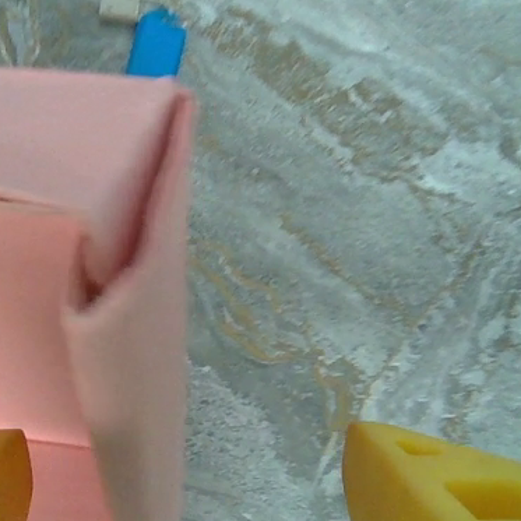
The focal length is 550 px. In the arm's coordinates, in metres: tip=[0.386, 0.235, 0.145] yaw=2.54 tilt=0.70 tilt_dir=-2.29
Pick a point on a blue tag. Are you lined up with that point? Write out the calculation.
Blue tag: pixel (159, 39)
Where the gripper would land, going straight down: (156, 415)
Gap right in the picture ≈ 0.002 m
Gap up in the picture ≈ 0.160 m
Picture right, in the arm's axes = (cos(yaw), sin(yaw)) = (cos(2.54), sin(2.54)) = (-0.824, 0.566)
Picture up, in the arm's axes = (-sin(yaw), cos(yaw)) = (-0.566, -0.824)
Move = gap right × picture right + gap up × picture up = 0.002 × (-0.824, 0.566) + 0.160 × (-0.566, -0.824) = (-0.092, -0.131) m
Goal = tip + move = (0.386, 0.235) + (-0.092, -0.131) = (0.294, 0.104) m
Length of the move = √((-0.092)² + (-0.131)²) = 0.160 m
Lined up (within 0.02 m)? 0.160 ≥ 0.02, so no
